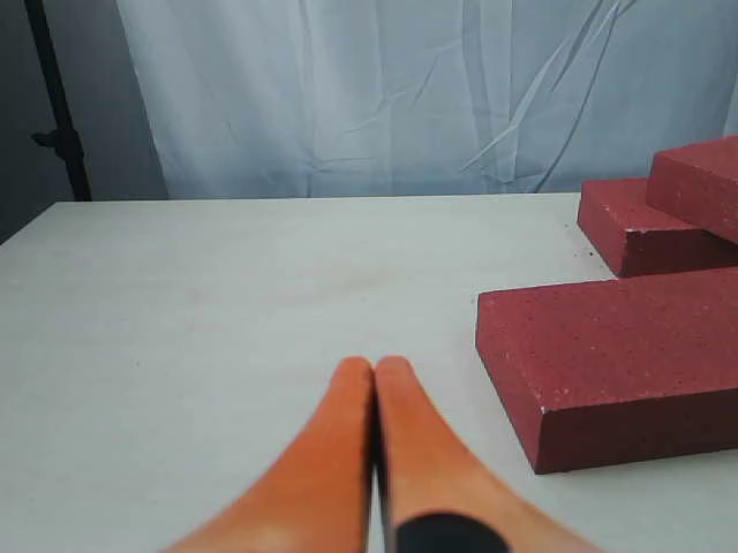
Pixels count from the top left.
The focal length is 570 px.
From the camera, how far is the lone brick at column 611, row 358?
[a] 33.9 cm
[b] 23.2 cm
a

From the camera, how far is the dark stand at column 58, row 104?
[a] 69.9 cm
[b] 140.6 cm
a

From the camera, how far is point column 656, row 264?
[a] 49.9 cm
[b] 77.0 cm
a

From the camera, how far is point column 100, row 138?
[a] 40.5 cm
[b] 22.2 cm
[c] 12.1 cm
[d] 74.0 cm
d

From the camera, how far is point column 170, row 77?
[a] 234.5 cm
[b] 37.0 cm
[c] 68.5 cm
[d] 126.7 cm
c

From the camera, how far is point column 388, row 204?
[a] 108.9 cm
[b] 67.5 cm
b

